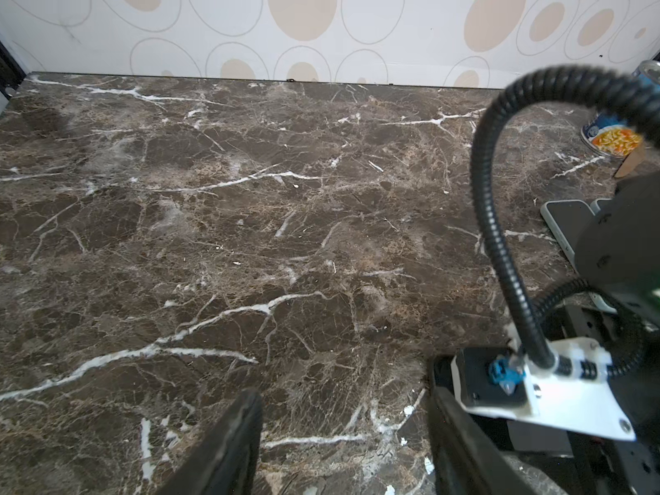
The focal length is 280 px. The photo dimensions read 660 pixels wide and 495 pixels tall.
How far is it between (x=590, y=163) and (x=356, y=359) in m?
0.507

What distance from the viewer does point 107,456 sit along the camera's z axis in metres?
0.212

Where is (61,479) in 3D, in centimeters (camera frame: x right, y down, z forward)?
(-18.8, 15.3, 20.4)

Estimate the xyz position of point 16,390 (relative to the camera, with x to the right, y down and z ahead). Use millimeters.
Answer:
(-243, 104, 228)

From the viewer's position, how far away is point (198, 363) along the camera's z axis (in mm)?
248

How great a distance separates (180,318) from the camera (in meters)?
0.265

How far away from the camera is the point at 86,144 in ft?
1.178

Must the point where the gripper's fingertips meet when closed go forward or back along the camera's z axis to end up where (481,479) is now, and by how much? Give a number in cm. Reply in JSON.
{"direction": "back", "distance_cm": 2.8}

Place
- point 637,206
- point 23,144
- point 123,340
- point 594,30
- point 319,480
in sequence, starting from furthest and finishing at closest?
1. point 594,30
2. point 23,144
3. point 123,340
4. point 319,480
5. point 637,206

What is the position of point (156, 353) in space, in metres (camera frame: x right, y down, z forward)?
(-0.150, 0.086, 0.248)

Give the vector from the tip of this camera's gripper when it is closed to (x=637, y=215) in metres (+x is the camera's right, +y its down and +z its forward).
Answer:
(0.130, -0.064, 0.020)

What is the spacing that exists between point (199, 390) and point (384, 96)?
0.475m

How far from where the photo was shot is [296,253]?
309mm

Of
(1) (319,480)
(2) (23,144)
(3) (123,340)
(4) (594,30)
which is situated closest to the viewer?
(1) (319,480)

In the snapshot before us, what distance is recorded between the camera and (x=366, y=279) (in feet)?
0.988

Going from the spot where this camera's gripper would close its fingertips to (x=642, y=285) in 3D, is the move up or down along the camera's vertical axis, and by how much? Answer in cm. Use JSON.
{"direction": "up", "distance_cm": 3.8}

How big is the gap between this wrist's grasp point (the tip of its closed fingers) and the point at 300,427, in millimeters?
164

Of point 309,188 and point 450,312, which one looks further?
point 309,188

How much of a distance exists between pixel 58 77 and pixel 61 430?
17.53 inches

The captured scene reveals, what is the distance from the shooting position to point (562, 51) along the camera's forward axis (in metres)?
0.530

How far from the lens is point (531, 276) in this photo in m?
0.322

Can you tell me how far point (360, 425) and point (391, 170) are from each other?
29.3 cm

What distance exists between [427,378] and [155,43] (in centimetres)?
57.0

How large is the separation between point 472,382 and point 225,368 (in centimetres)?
19.7

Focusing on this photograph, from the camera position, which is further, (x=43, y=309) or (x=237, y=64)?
(x=237, y=64)

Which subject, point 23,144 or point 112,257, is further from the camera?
point 23,144

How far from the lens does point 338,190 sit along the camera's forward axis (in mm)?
361
